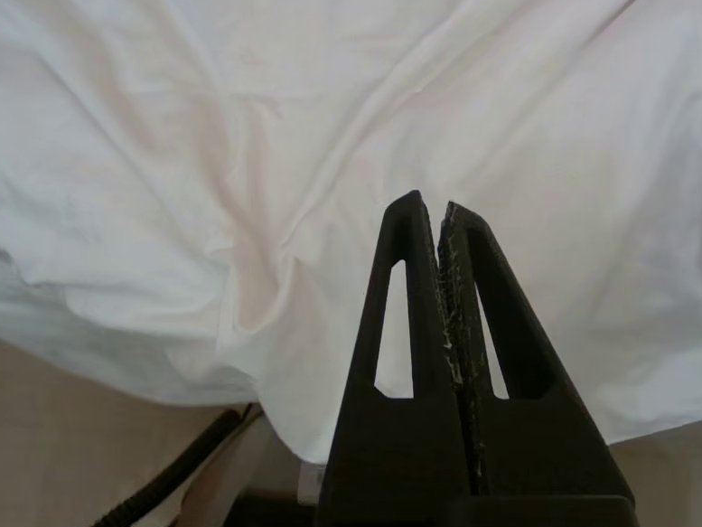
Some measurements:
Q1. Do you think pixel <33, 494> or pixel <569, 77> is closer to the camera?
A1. pixel <569, 77>

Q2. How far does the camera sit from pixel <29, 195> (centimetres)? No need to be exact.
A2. 38 centimeters

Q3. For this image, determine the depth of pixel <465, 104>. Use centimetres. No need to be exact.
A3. 29 centimeters

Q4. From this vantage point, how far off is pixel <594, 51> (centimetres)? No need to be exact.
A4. 27 centimeters

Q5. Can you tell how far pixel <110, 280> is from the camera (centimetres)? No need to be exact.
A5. 35 centimeters

